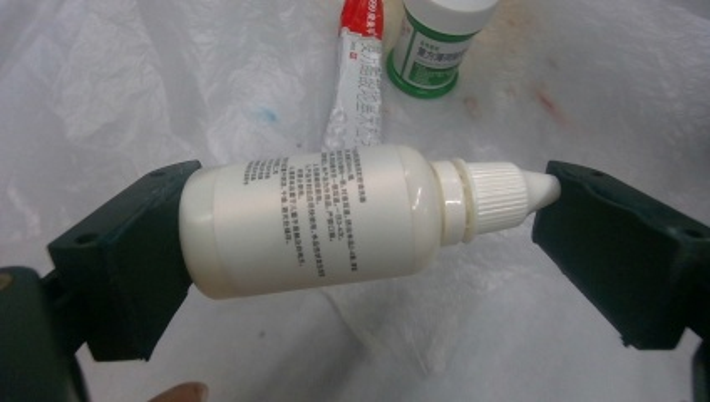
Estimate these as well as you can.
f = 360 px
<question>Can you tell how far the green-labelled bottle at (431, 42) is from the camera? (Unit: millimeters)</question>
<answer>159</answer>
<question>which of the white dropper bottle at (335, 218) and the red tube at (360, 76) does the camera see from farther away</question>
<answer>red tube</answer>
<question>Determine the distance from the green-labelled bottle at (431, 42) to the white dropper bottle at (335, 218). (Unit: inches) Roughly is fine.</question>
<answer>5</answer>
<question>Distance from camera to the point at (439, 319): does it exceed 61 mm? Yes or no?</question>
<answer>Yes</answer>
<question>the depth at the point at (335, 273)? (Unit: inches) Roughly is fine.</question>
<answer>3</answer>
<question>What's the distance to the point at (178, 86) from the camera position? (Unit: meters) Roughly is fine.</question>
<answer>0.17</answer>
